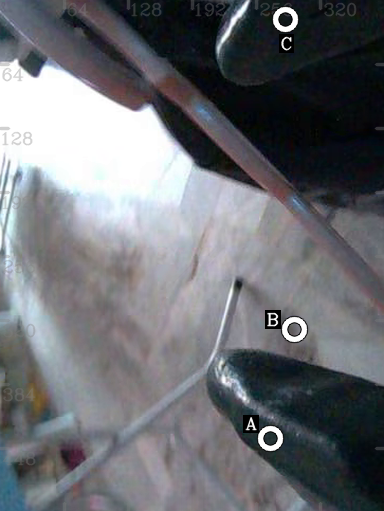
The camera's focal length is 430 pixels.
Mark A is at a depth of 2.7 in.
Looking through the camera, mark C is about 3.1 in away.
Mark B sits 38.5 in from the camera.
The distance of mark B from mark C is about 37.4 in.
